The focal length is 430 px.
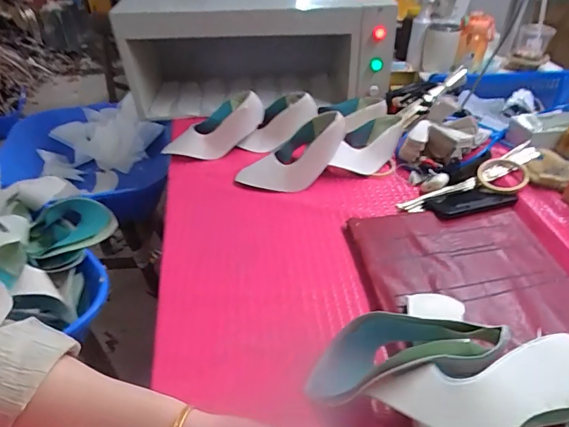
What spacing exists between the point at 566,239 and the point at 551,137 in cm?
29.7

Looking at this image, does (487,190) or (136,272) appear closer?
(487,190)

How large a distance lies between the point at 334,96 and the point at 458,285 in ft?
2.98

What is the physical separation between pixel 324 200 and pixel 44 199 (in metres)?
0.70

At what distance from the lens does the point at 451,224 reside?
0.79 m

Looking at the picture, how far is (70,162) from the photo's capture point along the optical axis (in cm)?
160.9

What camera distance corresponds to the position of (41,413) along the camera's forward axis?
0.29 metres

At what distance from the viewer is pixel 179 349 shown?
2.154ft

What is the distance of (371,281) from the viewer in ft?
2.27

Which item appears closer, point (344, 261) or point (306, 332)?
point (306, 332)

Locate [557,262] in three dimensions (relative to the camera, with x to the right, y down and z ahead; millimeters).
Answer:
(447, 80, 707)

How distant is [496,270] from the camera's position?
2.285ft

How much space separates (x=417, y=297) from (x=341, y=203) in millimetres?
294

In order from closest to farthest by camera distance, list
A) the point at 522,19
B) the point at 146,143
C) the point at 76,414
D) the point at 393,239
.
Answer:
1. the point at 76,414
2. the point at 393,239
3. the point at 522,19
4. the point at 146,143

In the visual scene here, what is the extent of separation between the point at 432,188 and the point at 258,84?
0.64 metres

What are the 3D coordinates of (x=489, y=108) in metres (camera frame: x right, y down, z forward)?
(0.593, -0.304, 1.246)

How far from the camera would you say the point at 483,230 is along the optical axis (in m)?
0.77

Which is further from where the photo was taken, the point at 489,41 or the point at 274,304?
the point at 489,41

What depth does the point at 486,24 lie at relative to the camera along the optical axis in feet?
4.16

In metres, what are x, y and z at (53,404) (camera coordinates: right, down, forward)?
(-0.158, 0.131, 0.295)

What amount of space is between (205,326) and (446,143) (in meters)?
0.62

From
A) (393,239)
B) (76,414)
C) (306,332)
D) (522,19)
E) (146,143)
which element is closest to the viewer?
(76,414)

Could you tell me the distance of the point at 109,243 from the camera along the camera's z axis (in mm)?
1906
